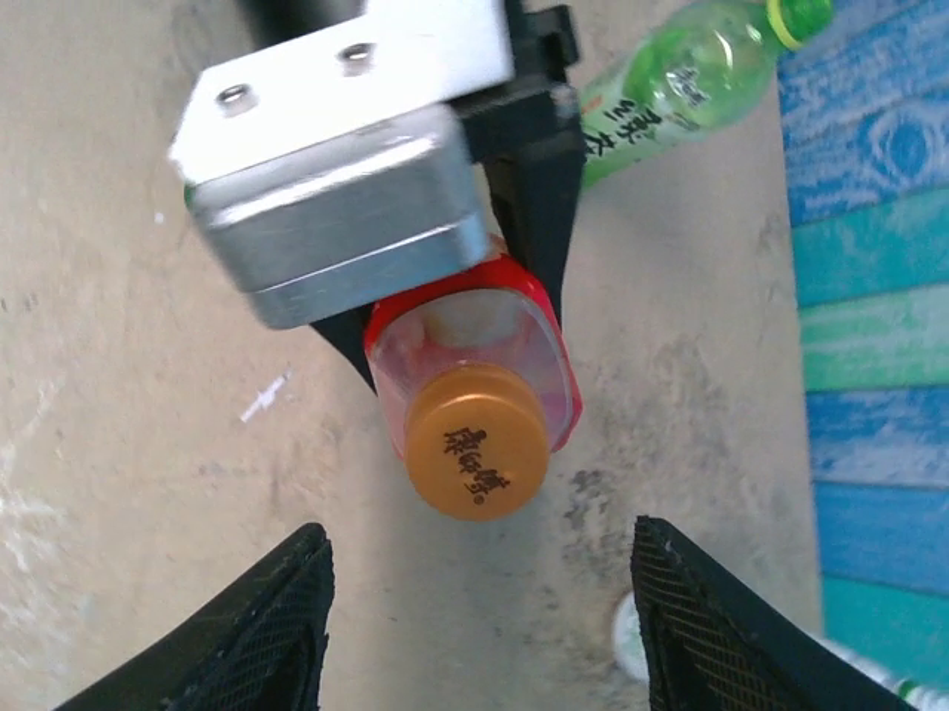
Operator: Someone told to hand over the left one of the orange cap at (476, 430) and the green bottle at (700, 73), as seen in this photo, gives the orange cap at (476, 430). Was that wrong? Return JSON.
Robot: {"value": "no"}
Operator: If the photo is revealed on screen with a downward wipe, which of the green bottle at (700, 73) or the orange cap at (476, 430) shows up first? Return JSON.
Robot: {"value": "the green bottle"}
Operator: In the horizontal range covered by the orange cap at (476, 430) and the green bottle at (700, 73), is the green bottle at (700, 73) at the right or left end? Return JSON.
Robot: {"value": "right"}
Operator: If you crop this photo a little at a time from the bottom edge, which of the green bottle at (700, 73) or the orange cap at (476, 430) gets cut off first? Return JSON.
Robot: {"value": "the orange cap"}
